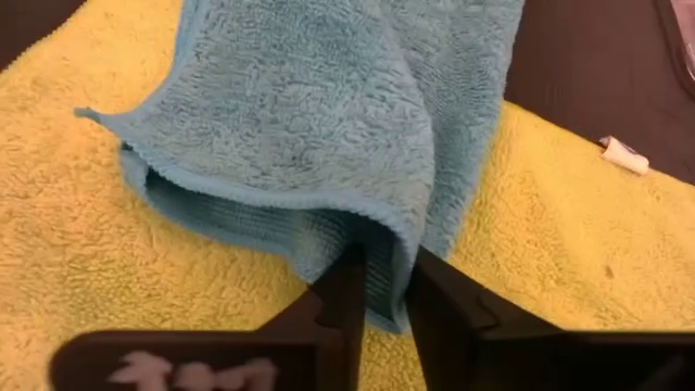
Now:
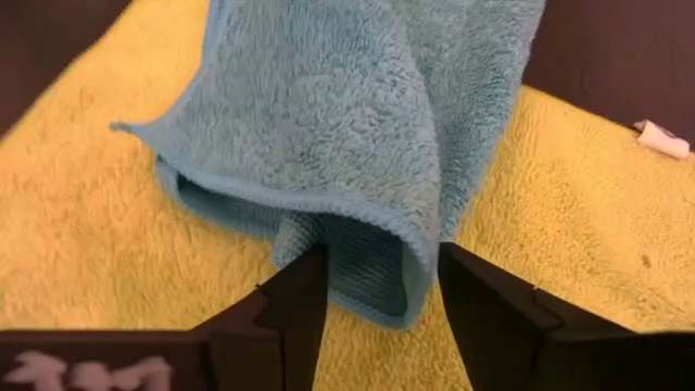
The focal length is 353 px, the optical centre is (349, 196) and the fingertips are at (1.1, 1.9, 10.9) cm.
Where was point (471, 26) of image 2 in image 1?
[455, 30]
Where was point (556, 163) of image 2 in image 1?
[527, 174]
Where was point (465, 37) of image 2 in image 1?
[450, 41]
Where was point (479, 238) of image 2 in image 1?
[452, 246]
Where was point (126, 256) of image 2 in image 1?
[78, 261]
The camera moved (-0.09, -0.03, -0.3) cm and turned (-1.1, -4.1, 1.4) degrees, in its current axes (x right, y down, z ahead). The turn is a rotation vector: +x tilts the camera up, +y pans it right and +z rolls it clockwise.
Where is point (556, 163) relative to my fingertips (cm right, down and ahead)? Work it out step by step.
Same point in image 1: (527, 174)
Lens distortion: small
With the camera's turn undone = (527, 174) rotated by (1.1, 4.1, -1.4) degrees = (560, 161)
Shift in x = 560 − 556 = 4 px, too small to triangulate
Depth by eye ≈ 15.1 cm
Right of the camera = (x − centre x) × depth / focal length = (556 − 349) × 15.1 / 353 = 8.9 cm
Down from the camera = (y − centre y) × depth / focal length = (163 − 196) × 15.1 / 353 = -1.4 cm
From the fingertips = (right, down, depth) − fingertips = (8.9, -1.4, 15.1) − (1.1, 1.9, 10.9) = (7.8, -3.3, 4.2) cm
Between the fingers? no
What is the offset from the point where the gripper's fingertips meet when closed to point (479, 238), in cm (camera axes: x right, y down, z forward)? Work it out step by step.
Same point in image 1: (452, 246)
Lens distortion: small
With the camera's turn undone = (452, 246) rotated by (1.1, 4.1, -1.4) degrees = (481, 237)
Shift in x = 481 − 479 = 2 px, too small to triangulate
Depth by eye ≈ 13.8 cm
Right of the camera = (x − centre x) × depth / focal length = (479 − 349) × 13.8 / 353 = 5.1 cm
Down from the camera = (y − centre y) × depth / focal length = (238 − 196) × 13.8 / 353 = 1.6 cm
From the fingertips = (right, down, depth) − fingertips = (5.1, 1.6, 13.8) − (1.1, 1.9, 10.9) = (4.0, -0.3, 2.9) cm
Between the fingers? no
